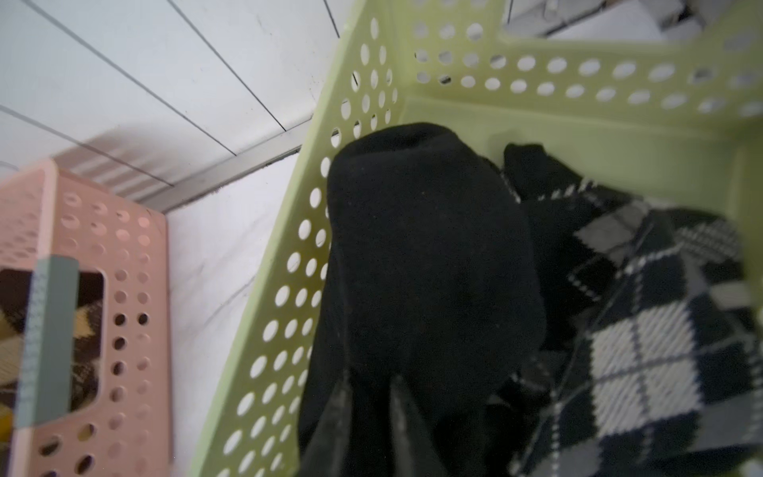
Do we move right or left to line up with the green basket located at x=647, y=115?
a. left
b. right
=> b. right
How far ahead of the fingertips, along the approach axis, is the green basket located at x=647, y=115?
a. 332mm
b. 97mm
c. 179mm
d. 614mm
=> b. 97mm
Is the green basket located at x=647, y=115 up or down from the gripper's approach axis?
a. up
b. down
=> a. up
